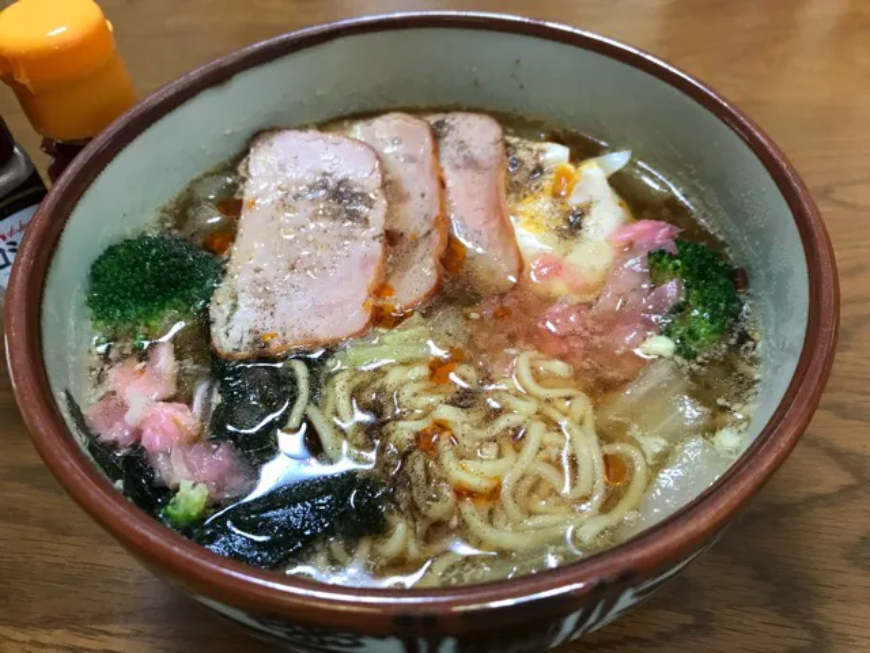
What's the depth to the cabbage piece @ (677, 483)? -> Roughly 27.2 centimeters from the viewpoint.
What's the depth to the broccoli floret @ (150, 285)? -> Roughly 30.3 centimeters from the viewpoint.
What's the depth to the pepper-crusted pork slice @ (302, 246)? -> Roughly 31.3 centimeters from the viewpoint.
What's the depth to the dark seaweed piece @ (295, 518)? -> Roughly 26.8 centimeters from the viewpoint.
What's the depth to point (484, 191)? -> Roughly 32.4 centimeters from the viewpoint.
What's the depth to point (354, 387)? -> Roughly 28.9 centimeters from the viewpoint.
